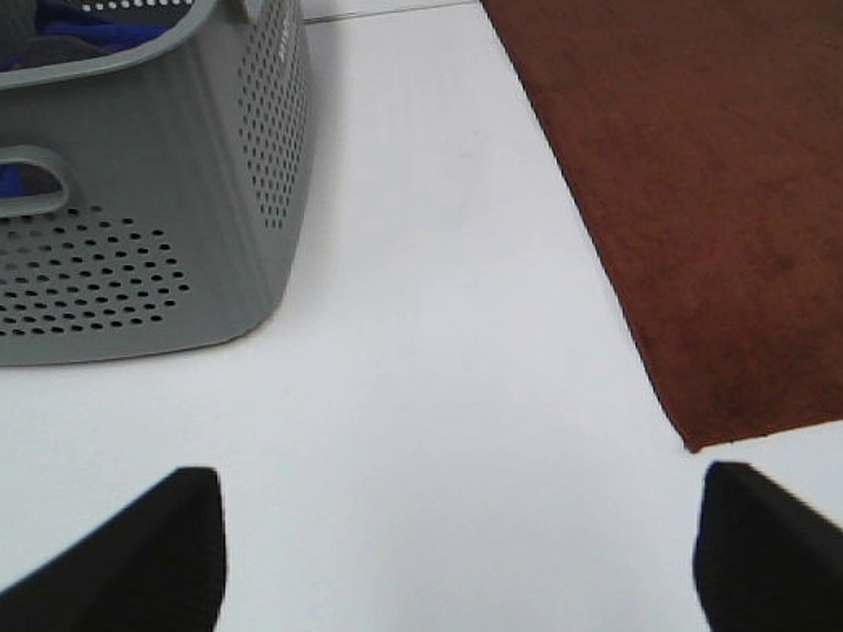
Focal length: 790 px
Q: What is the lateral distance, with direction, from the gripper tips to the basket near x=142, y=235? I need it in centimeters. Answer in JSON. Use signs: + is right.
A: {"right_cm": -14.5}
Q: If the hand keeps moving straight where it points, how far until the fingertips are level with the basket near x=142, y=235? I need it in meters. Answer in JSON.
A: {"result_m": 0.265}
